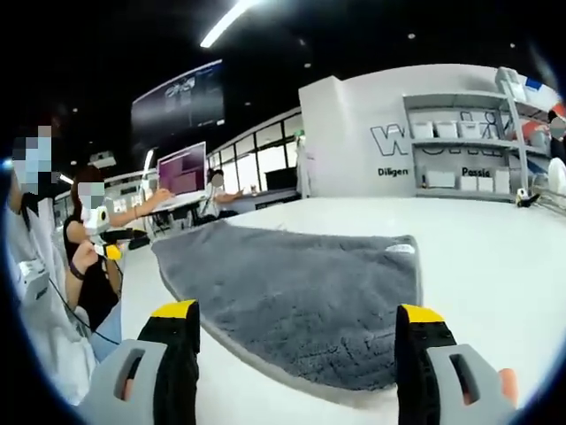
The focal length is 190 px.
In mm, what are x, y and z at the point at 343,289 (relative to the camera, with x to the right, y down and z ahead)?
(59, 81, 207)

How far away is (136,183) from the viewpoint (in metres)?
4.728

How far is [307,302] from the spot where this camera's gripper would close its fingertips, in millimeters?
75

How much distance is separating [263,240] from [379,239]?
25.7 centimetres

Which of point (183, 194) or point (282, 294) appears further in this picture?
point (183, 194)

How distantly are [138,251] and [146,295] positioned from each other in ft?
1.257

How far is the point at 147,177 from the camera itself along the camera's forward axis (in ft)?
16.068

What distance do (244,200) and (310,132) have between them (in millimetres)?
1547

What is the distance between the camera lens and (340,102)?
7.840 feet

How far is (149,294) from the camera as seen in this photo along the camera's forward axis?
225mm

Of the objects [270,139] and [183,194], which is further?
[270,139]

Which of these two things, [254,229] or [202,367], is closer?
[202,367]

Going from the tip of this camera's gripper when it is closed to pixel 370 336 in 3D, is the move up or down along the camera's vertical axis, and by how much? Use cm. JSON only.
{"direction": "down", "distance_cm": 4.1}

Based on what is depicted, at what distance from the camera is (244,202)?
2.517 m

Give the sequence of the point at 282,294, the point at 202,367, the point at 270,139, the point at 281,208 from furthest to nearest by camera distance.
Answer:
1. the point at 270,139
2. the point at 281,208
3. the point at 282,294
4. the point at 202,367

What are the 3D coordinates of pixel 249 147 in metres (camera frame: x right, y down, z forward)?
(-1.229, -2.058, 4.821)

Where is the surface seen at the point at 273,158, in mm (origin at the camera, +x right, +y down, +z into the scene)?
(-501, -1540, 4420)

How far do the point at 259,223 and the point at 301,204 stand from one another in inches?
16.35

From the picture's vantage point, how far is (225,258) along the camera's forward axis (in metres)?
0.340

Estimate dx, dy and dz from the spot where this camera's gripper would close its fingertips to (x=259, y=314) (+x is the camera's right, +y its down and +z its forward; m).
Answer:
(-0.048, 0.044, 0.052)

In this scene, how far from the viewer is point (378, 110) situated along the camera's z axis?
2.243m

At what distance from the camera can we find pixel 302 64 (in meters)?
2.086

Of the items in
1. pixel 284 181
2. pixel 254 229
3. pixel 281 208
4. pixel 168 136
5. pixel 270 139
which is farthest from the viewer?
pixel 270 139

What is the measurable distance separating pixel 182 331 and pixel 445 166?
2857mm

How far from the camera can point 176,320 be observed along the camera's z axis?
0.231 ft

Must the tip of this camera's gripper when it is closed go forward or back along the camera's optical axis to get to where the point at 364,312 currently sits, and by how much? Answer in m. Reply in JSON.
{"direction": "forward", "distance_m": 0.033}

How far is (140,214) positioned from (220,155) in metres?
5.619
